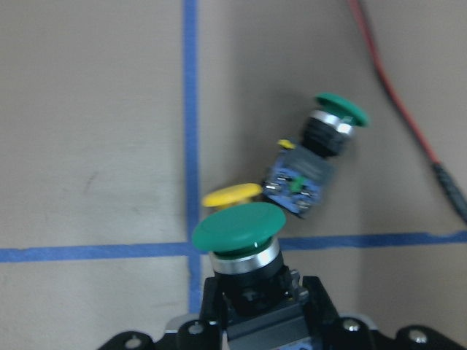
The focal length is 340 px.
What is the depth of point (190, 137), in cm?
23.7
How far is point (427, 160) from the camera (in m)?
0.251
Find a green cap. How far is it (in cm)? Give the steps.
Position in the image: (334, 105)
Opposite edges: (317, 95), (368, 122)
Apparent size = sqrt((368 - 317)^2 + (122 - 95)^2) = 58 px
Physical size ≈ 3.7 cm
Distance from the camera = focal length * physical size / apparent size = 340 * 3.7 / 58 = 21.7 cm
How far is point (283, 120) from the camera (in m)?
0.242
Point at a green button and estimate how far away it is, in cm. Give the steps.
Position in the image: (242, 226)
Opposite edges: (193, 235), (284, 219)
Apparent size = sqrt((284 - 193)^2 + (235 - 219)^2) = 92 px
Physical size ≈ 4.0 cm
Distance from the camera = focal length * physical size / apparent size = 340 * 4.0 / 92 = 14.8 cm
